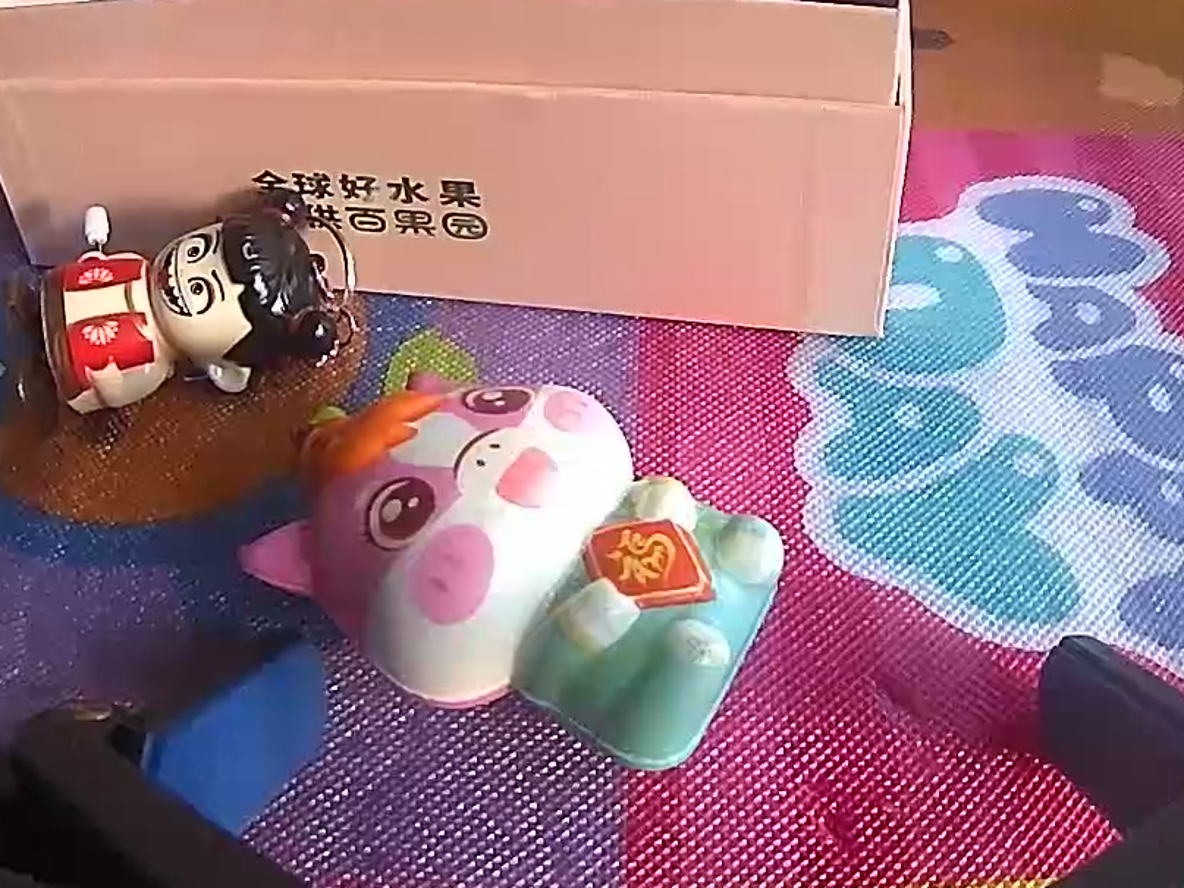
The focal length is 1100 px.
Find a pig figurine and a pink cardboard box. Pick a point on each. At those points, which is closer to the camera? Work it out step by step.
Pig figurine: pixel (480, 537), depth: about 13.0 cm
Pink cardboard box: pixel (643, 153), depth: about 18.5 cm
Depths: 13.0 < 18.5
Closer: pig figurine
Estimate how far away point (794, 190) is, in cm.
18.7
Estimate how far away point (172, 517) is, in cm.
17.7
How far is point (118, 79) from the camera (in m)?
0.191
